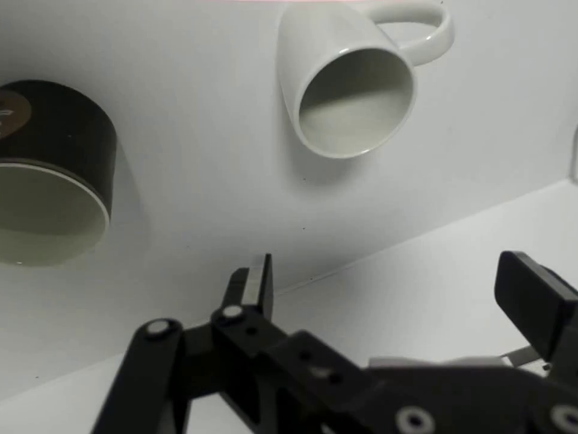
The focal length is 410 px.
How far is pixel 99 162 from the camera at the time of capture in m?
0.270

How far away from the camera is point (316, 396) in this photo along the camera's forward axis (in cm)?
7.7

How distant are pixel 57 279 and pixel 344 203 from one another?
1.006ft

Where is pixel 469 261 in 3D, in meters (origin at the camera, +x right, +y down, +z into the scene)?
(0.214, 0.053, 0.481)

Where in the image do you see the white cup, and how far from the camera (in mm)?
(313, 60), 209 mm

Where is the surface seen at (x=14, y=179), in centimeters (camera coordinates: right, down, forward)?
(-19.7, -2.7, 30.2)

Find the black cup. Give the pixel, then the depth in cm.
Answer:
[61,132], 25.3 cm

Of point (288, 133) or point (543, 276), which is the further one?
point (288, 133)

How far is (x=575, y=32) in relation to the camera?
339 millimetres

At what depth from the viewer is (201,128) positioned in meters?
0.333

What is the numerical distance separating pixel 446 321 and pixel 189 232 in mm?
299

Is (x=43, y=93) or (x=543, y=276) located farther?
(x=43, y=93)

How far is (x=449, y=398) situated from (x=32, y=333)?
1.751ft

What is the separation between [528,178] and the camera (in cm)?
47.2

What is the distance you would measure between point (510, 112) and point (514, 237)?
162mm

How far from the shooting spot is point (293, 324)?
509mm

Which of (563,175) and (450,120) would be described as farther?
(563,175)

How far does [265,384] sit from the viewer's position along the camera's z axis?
95 mm

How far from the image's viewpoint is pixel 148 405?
8.1cm
